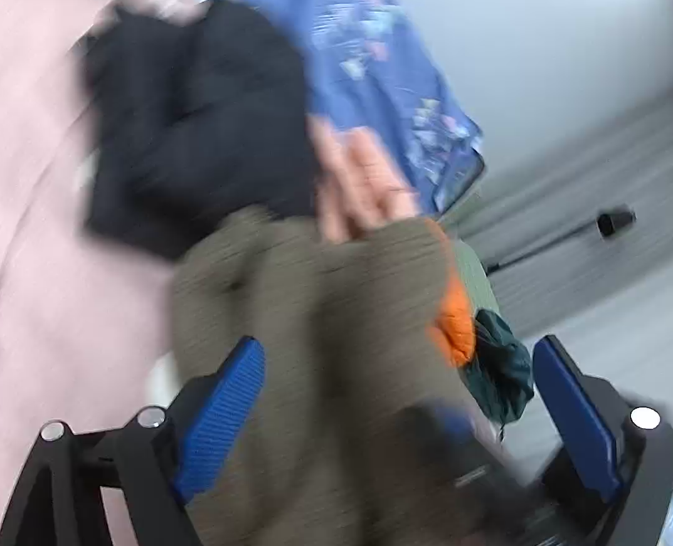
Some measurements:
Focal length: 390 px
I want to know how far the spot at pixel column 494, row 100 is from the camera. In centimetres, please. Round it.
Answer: around 156cm
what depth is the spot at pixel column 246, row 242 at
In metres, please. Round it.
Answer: around 0.27m
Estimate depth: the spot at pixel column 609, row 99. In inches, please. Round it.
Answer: around 61in
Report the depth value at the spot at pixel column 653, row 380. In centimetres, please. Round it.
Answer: around 106cm
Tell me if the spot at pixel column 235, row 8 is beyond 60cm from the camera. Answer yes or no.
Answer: no
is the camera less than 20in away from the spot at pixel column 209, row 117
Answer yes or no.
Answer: yes
